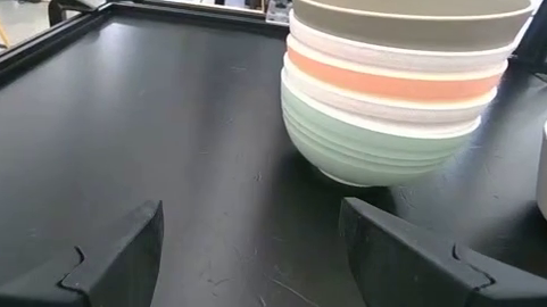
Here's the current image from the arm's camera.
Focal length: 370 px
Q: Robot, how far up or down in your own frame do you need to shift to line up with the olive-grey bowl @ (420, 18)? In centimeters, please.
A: Up 6 cm.
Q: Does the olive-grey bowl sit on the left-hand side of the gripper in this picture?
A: No.
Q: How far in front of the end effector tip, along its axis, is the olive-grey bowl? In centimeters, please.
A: 10 cm.
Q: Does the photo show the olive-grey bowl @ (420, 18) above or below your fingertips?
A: Above.
